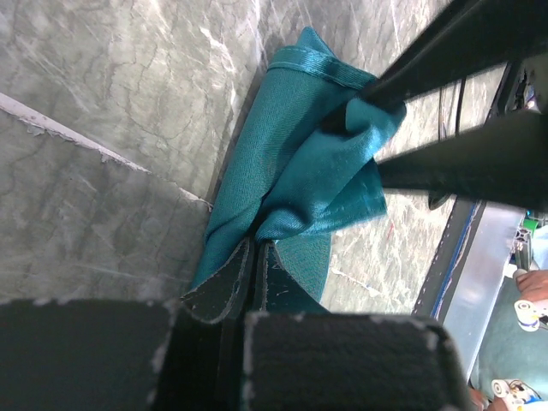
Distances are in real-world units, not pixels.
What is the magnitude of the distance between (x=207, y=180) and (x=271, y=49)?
6.2cm

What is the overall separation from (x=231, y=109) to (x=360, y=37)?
0.096 meters

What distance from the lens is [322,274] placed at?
171mm

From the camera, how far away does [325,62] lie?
12.9 centimetres

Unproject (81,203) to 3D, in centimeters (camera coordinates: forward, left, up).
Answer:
(10.3, 5.9, 0.1)

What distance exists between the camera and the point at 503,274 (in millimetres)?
752

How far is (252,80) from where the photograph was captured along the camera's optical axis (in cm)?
13.8

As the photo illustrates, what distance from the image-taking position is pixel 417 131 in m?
0.259

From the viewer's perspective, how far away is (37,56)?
0.087m

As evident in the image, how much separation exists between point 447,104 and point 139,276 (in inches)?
11.22

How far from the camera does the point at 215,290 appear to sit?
8.7cm

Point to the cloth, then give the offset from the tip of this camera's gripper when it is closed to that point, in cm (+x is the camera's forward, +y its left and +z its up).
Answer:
[291,170], offset (-1.7, -1.3, 3.2)

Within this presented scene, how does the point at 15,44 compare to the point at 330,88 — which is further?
the point at 330,88

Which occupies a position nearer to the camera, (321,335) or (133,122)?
(321,335)

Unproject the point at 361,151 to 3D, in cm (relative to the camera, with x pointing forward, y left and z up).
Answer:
(11.6, -3.1, 1.9)

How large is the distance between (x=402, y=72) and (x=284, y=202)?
62mm

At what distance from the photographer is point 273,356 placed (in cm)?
3.1

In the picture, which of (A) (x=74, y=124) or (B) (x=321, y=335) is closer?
(B) (x=321, y=335)
